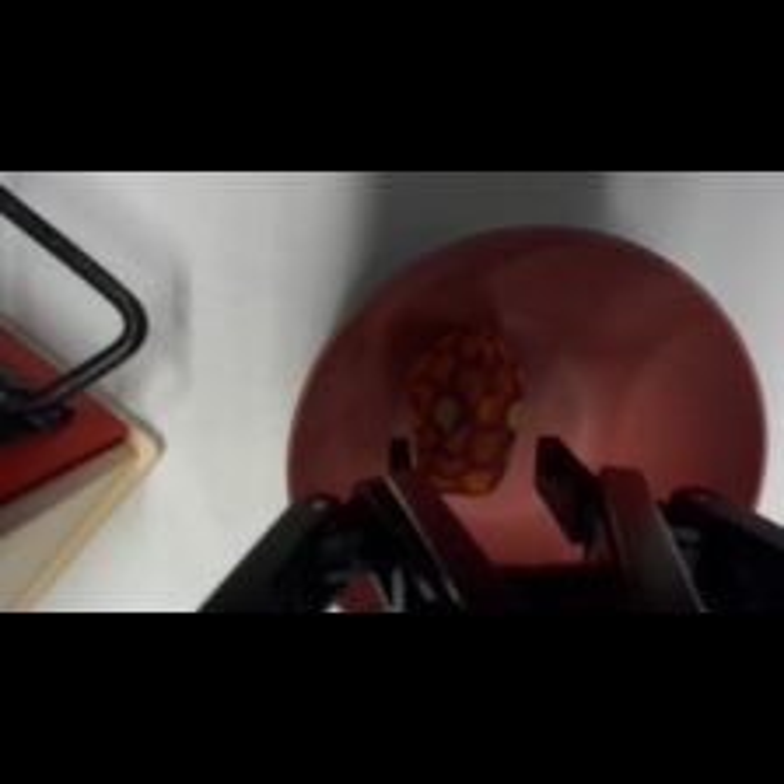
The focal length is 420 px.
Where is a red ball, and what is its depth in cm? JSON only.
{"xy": [467, 407], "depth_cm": 15.2}
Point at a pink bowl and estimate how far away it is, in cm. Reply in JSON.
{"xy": [631, 334], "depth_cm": 17.9}
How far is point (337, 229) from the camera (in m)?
0.19
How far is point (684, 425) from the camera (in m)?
0.18
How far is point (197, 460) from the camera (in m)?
0.21
